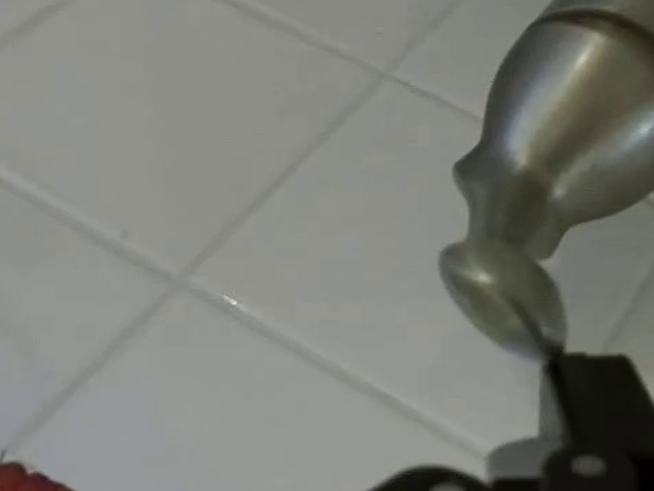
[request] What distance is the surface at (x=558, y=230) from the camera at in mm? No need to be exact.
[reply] It's 230 mm away.
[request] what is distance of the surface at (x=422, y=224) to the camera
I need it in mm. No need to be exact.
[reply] Somewhere near 304 mm.
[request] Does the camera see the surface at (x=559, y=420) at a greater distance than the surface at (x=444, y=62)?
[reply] No
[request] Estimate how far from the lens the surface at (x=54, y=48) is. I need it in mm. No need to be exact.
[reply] About 347 mm from the camera.
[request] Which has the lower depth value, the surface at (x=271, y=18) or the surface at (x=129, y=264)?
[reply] The nearer one is the surface at (x=129, y=264).
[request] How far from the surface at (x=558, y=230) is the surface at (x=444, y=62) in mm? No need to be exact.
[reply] Around 136 mm, point to point.
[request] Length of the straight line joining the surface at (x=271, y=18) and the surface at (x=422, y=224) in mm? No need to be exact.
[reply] approx 105 mm
